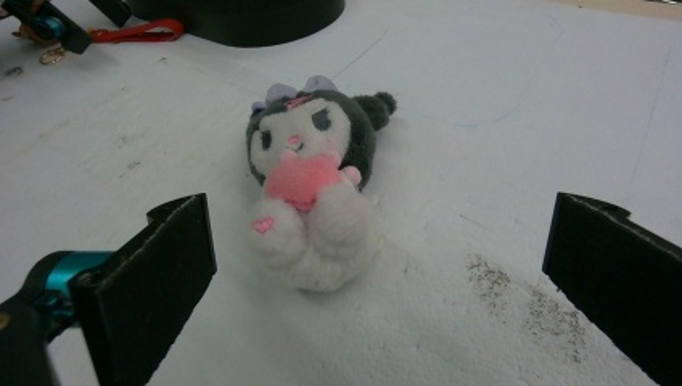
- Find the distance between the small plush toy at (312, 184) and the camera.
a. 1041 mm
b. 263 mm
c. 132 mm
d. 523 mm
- c.
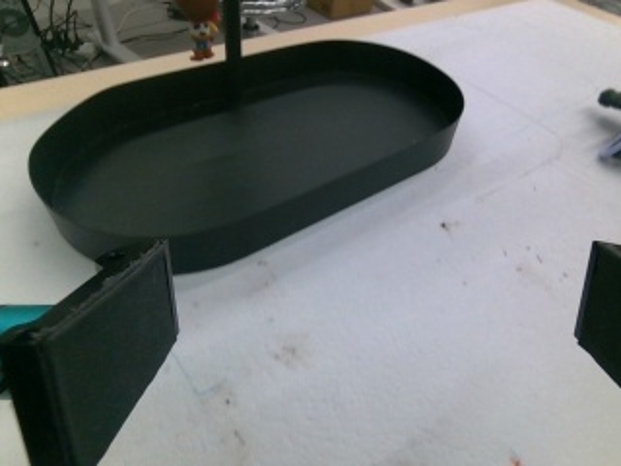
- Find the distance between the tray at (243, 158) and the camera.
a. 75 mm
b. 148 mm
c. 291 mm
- c.
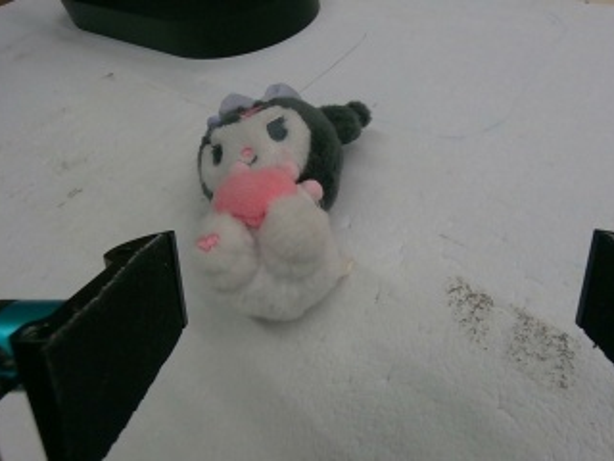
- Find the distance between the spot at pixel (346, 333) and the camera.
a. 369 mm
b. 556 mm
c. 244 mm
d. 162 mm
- d.
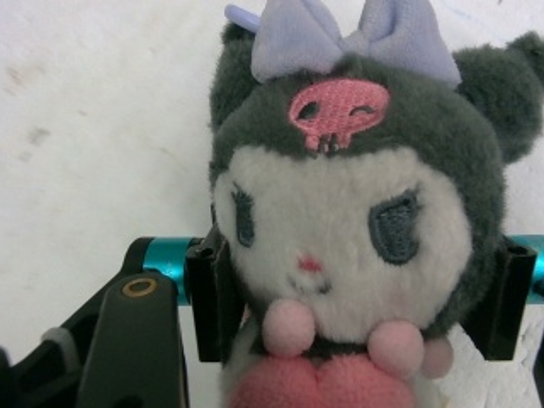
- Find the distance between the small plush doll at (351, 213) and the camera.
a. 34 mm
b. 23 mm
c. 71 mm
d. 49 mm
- d.
